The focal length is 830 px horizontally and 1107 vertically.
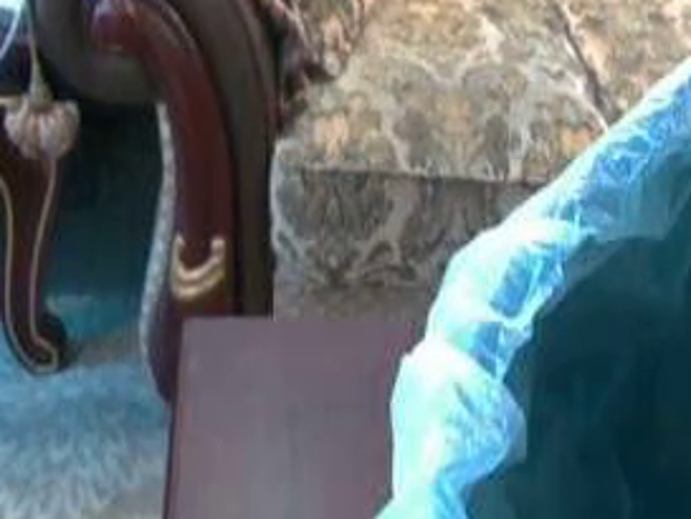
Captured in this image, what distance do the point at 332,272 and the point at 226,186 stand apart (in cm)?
17.6

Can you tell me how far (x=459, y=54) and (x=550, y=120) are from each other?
0.571 ft

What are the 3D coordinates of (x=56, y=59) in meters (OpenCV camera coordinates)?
(-0.374, -0.196, 1.085)

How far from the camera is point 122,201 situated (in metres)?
1.585

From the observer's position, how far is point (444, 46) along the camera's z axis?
1.286 meters

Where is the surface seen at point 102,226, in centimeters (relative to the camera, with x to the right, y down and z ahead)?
(-46.8, -4.8, 161.0)

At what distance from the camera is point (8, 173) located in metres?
1.223

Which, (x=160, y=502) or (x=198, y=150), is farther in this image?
(x=160, y=502)

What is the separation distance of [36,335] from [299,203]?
513 mm

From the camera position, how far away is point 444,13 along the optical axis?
1.382 m

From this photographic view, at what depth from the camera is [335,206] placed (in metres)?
1.138

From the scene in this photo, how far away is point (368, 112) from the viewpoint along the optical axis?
1158mm

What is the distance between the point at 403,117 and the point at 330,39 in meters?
0.154

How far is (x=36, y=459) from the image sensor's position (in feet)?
4.253

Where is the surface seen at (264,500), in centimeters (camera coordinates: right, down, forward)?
(-6.1, 14.1, 63.8)

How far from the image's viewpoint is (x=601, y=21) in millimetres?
1434

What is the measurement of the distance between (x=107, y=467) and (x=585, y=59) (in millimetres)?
922

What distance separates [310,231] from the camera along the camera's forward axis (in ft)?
3.782

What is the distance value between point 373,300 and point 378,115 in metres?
0.202
